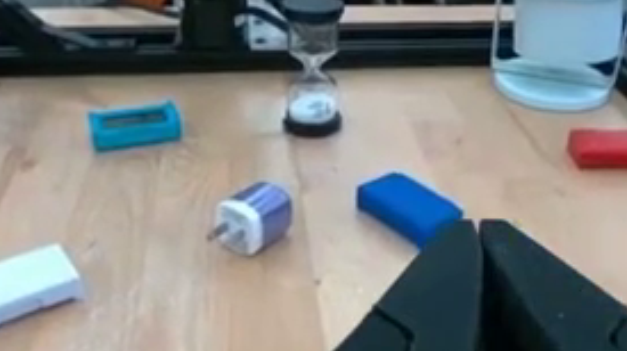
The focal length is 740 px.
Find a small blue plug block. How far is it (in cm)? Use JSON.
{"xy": [128, 128], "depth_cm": 53.2}
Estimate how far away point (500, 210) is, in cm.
48.8
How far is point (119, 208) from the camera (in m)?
0.47
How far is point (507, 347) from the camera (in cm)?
8.4
